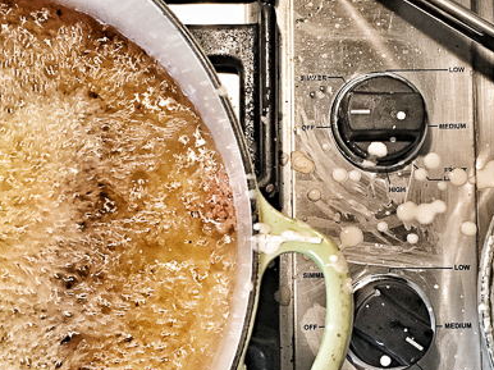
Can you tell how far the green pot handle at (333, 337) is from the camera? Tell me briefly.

From the lens, the green pot handle at (333, 337) is about 48 cm away.

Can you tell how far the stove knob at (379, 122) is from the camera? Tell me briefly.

The range from the camera to the stove knob at (379, 122) is 53 cm.

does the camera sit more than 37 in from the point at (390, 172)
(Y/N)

N

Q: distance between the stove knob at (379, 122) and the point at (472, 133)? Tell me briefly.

The stove knob at (379, 122) and the point at (472, 133) sit about 6 cm from each other.

